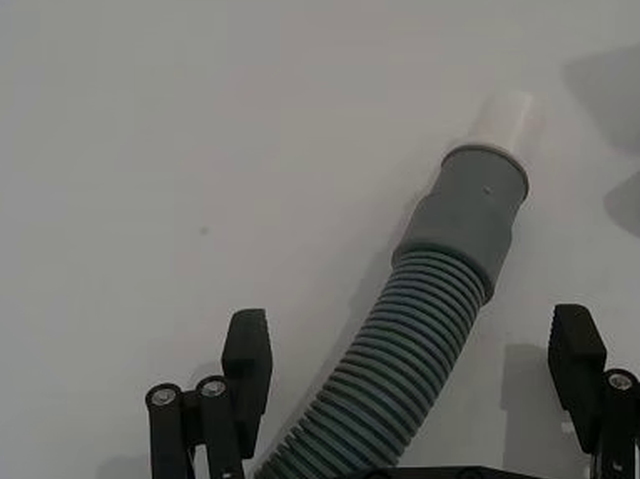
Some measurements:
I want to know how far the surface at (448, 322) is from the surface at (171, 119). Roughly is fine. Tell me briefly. About 5 in apart.
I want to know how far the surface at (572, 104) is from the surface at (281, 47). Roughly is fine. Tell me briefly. About 4 in apart.
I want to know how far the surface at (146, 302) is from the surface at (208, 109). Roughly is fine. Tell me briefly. About 3 in apart.
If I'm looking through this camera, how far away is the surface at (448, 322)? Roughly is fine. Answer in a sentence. The depth is 6 in.
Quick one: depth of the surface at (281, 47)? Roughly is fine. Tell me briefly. Around 10 in.
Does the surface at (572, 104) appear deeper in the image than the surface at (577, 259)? Yes
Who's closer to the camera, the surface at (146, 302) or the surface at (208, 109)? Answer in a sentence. That would be the surface at (146, 302).
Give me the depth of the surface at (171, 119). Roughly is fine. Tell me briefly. Approximately 9 in.
